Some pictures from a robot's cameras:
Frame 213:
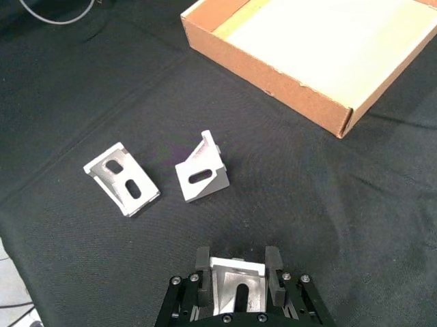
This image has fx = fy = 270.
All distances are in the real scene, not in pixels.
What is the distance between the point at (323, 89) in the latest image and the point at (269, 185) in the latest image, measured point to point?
113 mm.
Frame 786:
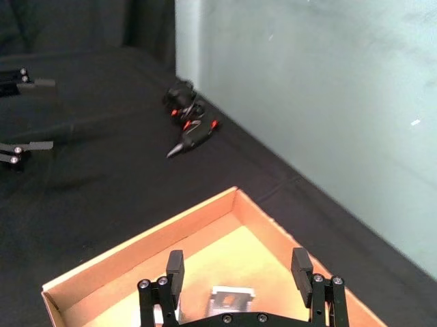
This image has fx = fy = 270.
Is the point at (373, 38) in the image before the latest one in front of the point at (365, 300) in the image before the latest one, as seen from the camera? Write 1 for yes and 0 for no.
0
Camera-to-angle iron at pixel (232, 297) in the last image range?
225 mm.
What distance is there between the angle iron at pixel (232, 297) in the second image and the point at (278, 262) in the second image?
82 mm.
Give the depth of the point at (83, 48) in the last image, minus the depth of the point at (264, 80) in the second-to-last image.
450 mm.
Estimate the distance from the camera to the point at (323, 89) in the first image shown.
261 mm.
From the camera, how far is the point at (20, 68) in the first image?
340 mm.
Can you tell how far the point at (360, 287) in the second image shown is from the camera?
280 mm.
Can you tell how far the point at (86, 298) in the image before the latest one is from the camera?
210 mm.
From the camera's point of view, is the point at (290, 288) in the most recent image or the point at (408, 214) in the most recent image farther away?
The point at (408, 214) in the most recent image.
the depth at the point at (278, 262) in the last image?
287 mm.
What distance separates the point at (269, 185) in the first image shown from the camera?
227 mm.
